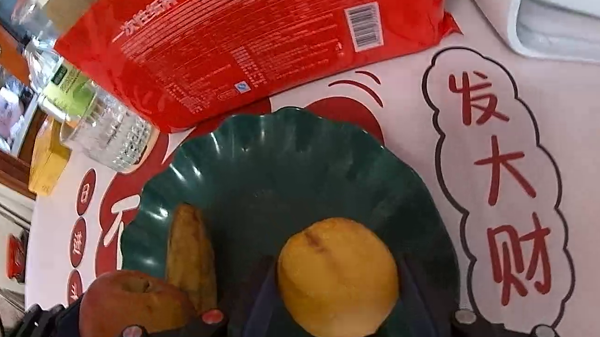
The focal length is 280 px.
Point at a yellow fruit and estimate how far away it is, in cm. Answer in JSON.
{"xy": [337, 275], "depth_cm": 10.2}
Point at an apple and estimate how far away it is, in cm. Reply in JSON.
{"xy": [149, 298], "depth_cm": 11.3}
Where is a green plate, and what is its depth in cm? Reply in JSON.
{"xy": [262, 177], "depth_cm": 18.0}
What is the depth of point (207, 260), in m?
0.16
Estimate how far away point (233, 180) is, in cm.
18.4
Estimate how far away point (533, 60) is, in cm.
18.0
